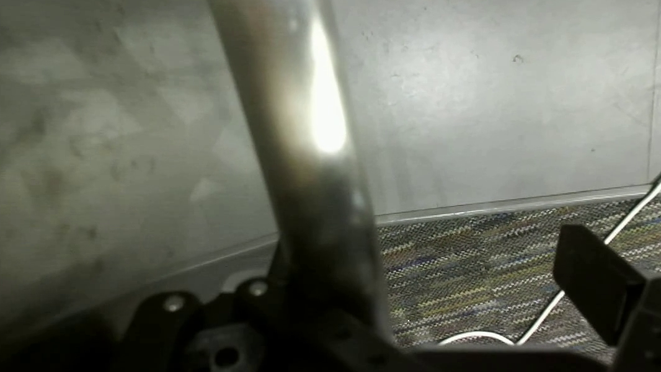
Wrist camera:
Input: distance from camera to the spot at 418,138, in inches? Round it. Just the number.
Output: 34
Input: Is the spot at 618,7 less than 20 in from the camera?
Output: no
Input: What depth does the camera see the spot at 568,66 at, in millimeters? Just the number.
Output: 779
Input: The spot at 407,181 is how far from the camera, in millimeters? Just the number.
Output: 889
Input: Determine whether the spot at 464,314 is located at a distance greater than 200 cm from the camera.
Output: no
